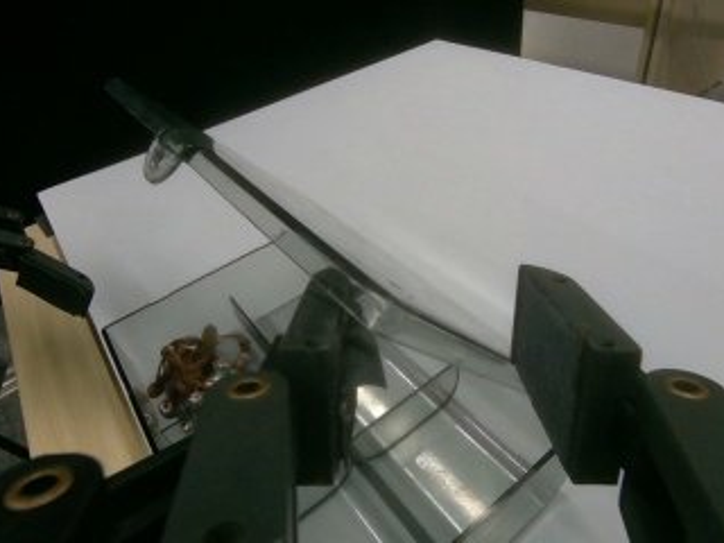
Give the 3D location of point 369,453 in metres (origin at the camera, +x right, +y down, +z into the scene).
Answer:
(0.004, 0.078, 0.210)

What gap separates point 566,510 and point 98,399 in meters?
0.257

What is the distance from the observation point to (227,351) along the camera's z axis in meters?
0.260

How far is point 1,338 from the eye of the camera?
131.1 cm

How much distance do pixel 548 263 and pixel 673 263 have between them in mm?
69

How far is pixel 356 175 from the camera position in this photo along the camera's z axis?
0.404 m

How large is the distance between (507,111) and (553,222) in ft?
0.568

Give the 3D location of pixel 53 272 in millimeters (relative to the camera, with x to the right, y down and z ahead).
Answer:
(-167, 1, 275)

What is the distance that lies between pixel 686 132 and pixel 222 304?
1.227 feet

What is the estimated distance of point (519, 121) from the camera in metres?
0.432

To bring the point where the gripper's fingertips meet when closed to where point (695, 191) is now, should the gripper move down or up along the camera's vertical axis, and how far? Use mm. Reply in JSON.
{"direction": "up", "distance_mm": 61}

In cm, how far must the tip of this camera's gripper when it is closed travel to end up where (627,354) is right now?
5.1

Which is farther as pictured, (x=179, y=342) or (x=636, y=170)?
(x=636, y=170)

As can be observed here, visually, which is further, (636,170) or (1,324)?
(1,324)

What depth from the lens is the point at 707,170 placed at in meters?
0.333

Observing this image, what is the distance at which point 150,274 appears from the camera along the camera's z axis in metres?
0.347

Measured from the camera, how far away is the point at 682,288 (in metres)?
0.258

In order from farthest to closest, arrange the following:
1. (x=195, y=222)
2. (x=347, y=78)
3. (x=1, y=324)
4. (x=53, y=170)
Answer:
(x=1, y=324)
(x=53, y=170)
(x=347, y=78)
(x=195, y=222)

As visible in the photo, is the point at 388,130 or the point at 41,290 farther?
the point at 388,130

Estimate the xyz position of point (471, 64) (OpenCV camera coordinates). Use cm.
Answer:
(12.5, -23.4, 54.8)

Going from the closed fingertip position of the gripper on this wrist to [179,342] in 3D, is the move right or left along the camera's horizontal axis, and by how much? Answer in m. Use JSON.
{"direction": "left", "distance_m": 0.107}

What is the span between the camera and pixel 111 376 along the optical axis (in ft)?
1.000

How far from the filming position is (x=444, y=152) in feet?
1.342

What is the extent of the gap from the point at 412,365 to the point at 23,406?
0.232 metres

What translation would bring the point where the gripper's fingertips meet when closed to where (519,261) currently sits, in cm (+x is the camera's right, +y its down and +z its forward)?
(8.1, -1.3, 18.4)

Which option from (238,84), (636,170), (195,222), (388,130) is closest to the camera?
(636,170)

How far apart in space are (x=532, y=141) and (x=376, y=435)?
298mm
